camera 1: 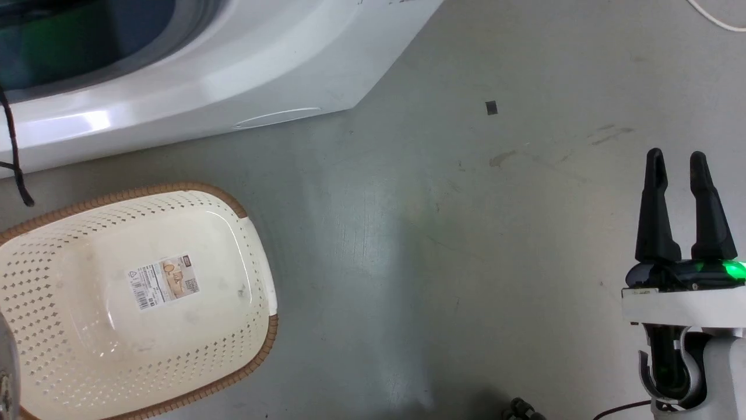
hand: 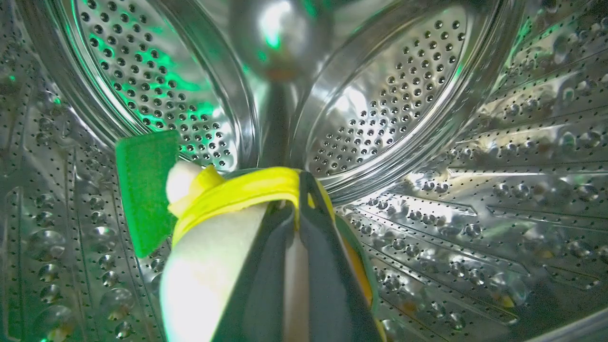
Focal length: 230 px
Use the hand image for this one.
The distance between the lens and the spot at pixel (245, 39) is 275 mm.
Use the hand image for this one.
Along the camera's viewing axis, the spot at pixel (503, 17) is 241 mm out.
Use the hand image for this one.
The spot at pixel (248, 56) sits 286 mm from the camera.
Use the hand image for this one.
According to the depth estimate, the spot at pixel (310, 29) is 269 mm from the camera.
